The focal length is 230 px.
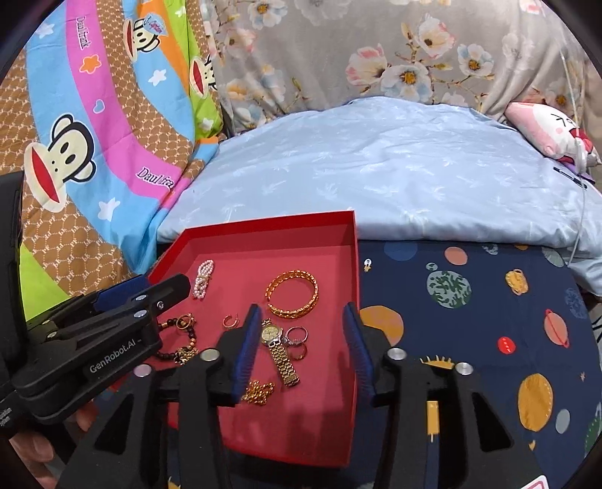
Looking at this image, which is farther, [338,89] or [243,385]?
[338,89]

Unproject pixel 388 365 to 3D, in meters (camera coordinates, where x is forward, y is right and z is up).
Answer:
(0.072, 0.031, -0.040)

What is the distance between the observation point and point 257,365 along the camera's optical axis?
187 millimetres

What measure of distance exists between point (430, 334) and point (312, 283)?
0.429 feet

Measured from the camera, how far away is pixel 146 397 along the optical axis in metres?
0.049

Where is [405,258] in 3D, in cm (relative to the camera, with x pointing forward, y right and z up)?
(24.9, 11.7, -0.6)

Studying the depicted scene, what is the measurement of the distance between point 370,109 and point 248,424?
0.972 m

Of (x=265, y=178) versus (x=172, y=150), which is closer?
(x=265, y=178)

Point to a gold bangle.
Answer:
(294,297)

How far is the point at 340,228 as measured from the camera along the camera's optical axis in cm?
26.9

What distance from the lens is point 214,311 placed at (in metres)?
0.244

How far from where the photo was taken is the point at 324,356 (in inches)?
7.21

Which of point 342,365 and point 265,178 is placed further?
point 265,178

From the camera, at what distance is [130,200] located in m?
0.385

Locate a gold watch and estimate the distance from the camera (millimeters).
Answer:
(280, 354), 187 millimeters

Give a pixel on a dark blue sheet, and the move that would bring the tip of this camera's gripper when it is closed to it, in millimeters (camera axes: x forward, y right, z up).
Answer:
(470, 331), offset (32, 151, -34)

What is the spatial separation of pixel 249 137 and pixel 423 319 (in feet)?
2.587

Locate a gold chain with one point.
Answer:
(258,391)

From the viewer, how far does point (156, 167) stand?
1.507 ft

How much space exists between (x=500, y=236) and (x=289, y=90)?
972mm

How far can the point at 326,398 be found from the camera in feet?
0.505
